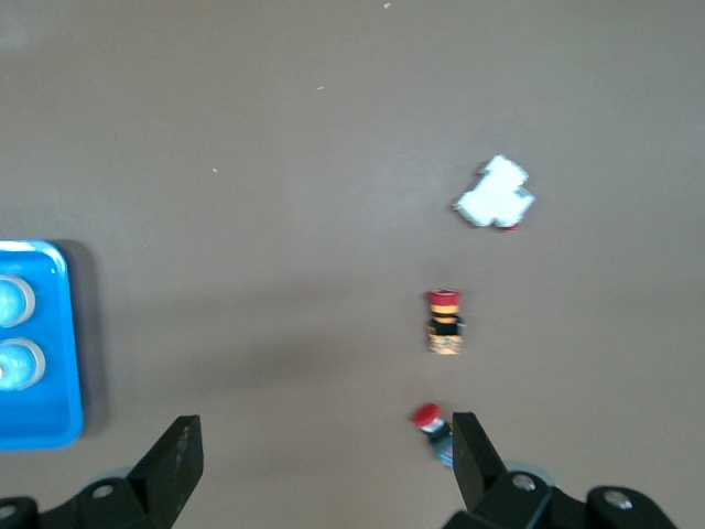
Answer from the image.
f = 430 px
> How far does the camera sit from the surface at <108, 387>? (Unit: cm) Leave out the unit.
56.2
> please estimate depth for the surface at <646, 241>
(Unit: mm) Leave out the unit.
536
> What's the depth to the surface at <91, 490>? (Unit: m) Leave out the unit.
0.102
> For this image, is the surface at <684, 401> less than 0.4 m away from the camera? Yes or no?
No.
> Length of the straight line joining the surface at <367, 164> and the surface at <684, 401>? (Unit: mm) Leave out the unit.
517
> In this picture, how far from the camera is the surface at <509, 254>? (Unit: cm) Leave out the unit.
54.0
